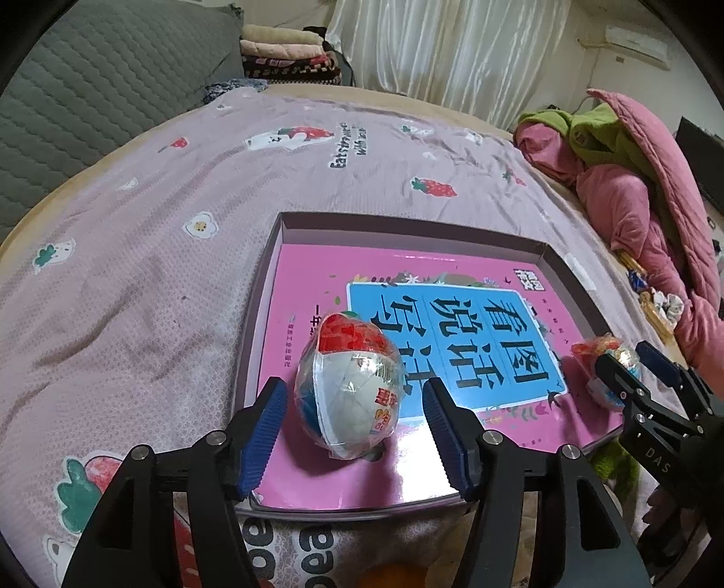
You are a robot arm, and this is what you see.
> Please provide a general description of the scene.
A shallow container rests on a bed and holds a book with a rounded, wrapped object on top of it. Black gripper fingers reach in from the lower edge of the view, and a second gripper at the right is beside another wrapped object. Bedding, a curtain and a wall-mounted air conditioner are visible in the background.
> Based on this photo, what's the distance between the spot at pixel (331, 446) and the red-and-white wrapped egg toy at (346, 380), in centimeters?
Around 3.0 centimetres.
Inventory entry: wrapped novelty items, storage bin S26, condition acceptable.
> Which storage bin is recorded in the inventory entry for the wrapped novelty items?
Storage bin S26
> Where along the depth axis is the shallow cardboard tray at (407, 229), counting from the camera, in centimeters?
Around 25.3 centimetres.
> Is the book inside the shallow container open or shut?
The book is shut, with its cover facing upwards.
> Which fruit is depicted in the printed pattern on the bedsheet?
Strawberries
